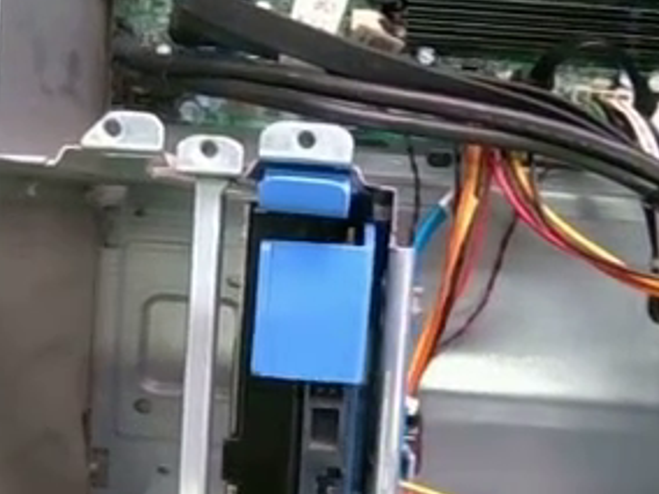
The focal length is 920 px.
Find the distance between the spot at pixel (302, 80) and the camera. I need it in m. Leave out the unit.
0.243

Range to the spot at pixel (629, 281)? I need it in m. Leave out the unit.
0.235

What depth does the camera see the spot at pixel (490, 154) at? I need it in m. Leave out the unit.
0.255

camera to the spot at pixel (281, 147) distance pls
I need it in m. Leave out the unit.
0.171

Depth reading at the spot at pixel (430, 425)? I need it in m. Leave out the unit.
0.331

